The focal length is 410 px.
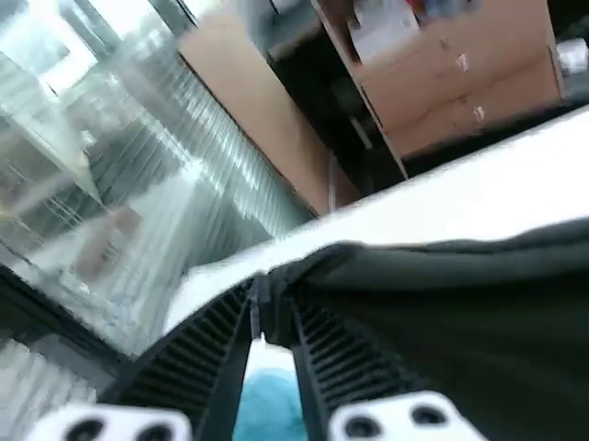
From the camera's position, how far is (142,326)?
733 mm

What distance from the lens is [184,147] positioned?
1137mm

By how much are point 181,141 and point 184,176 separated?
0.409 ft

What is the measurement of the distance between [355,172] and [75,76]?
55.05 inches

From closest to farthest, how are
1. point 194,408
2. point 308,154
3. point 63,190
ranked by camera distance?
point 194,408, point 63,190, point 308,154

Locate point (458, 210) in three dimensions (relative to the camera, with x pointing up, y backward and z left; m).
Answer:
(0.012, -0.518, -0.204)

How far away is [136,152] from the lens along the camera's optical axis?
100.2 centimetres

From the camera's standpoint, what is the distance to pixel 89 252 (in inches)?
31.00

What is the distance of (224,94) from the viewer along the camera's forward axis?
1385 mm

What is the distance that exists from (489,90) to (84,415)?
1.391 m

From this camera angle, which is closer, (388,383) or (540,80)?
(388,383)

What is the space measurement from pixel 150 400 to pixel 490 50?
1330mm

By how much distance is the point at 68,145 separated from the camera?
865 millimetres

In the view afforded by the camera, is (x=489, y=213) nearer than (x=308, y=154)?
Yes

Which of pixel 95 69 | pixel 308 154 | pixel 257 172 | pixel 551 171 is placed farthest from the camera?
pixel 308 154

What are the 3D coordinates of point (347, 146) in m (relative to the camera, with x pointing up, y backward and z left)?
(0.383, -2.150, -0.272)

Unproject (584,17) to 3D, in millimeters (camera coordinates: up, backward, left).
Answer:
(521, -1056, -745)

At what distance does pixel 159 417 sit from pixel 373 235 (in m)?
0.514

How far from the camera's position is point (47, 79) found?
0.887 m

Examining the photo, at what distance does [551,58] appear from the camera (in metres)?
1.120

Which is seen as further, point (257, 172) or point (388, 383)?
point (257, 172)

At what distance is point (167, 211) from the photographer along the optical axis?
98.3cm

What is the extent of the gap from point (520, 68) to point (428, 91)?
265mm
